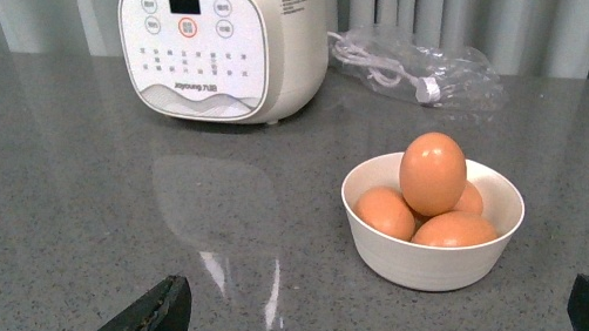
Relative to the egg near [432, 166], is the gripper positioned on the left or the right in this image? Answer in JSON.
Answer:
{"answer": "left"}
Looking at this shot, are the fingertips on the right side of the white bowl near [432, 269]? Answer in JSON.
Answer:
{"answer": false}
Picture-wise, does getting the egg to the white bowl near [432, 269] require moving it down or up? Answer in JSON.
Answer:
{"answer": "down"}
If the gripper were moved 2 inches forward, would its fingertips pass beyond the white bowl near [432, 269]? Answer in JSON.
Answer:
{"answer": false}
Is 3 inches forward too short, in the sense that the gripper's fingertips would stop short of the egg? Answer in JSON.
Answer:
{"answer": true}
